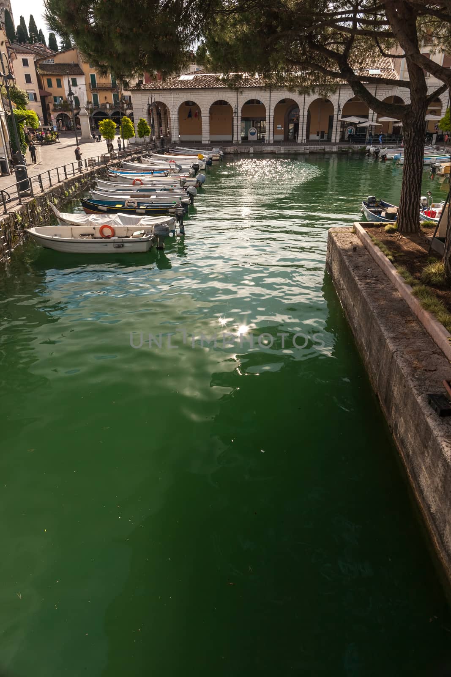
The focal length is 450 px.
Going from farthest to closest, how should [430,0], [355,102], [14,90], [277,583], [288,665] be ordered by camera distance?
[355,102] > [14,90] > [430,0] > [277,583] > [288,665]

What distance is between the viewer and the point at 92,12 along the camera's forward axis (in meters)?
8.47

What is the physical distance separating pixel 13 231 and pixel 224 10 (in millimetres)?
10230

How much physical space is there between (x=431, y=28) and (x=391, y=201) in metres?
9.98

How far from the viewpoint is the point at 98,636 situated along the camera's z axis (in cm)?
405

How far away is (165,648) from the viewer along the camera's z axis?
3.96 metres

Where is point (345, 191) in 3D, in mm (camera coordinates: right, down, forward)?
(7193, -8796, 27031)

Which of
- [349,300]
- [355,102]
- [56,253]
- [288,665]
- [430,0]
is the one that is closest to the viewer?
[288,665]

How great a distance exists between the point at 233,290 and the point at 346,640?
29.4ft

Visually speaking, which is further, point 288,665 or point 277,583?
point 277,583

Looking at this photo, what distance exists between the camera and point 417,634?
4016mm

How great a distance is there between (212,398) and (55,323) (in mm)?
4804

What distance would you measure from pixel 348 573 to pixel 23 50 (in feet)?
265

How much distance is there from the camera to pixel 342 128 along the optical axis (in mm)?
54625

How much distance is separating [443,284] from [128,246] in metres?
10.3

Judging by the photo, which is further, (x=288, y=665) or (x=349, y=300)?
(x=349, y=300)

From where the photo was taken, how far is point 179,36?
9.83m

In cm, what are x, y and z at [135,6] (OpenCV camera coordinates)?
(-164, -602, 823)

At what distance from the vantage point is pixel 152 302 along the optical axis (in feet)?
37.1

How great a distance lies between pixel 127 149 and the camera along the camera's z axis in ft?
133

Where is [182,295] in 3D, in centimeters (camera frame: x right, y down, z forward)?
(-110, -110, 1170)

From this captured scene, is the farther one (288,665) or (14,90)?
(14,90)

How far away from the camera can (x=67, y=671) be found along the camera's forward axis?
12.5ft
